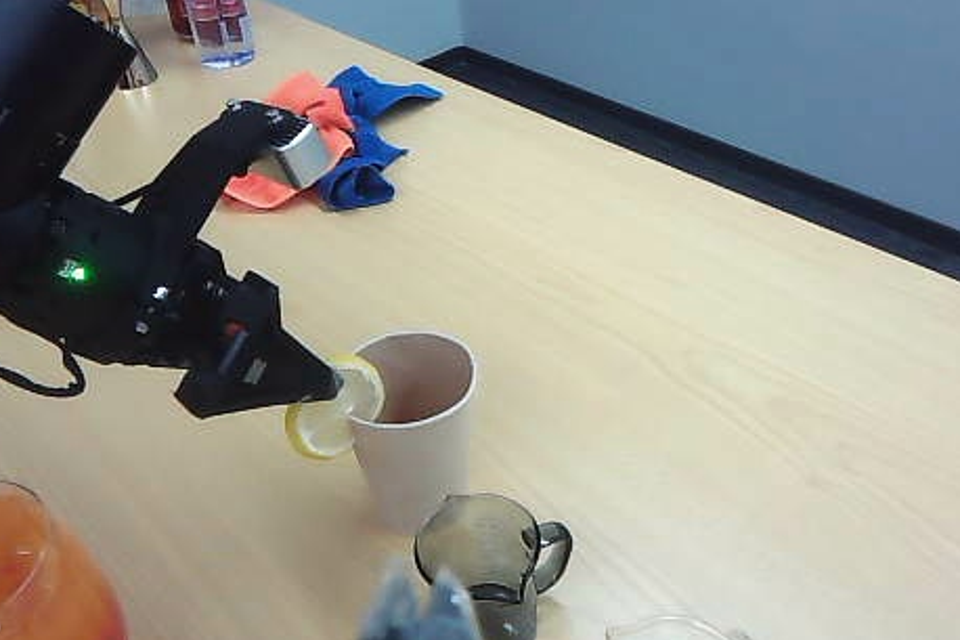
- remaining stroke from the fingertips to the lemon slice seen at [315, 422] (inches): 11.2
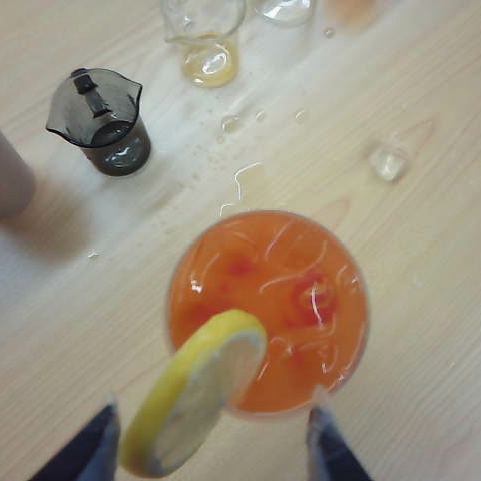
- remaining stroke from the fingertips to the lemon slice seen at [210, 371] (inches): 0.9
